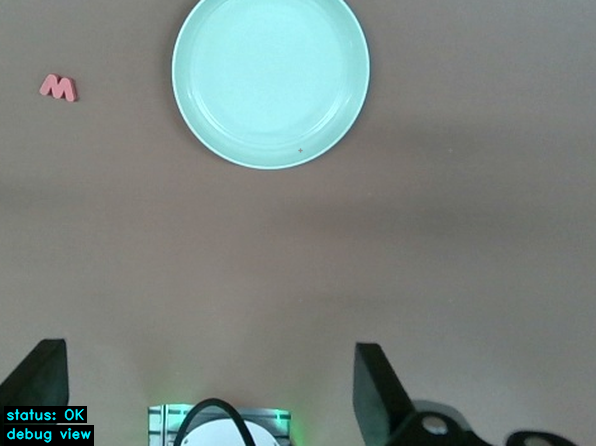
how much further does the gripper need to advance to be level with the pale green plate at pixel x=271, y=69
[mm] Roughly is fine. 360 millimetres from the fingertips.
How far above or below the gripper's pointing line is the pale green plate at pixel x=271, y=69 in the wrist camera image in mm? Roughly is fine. Target offset 129 millimetres up.
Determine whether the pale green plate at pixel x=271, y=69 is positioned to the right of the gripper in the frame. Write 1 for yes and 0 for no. 1
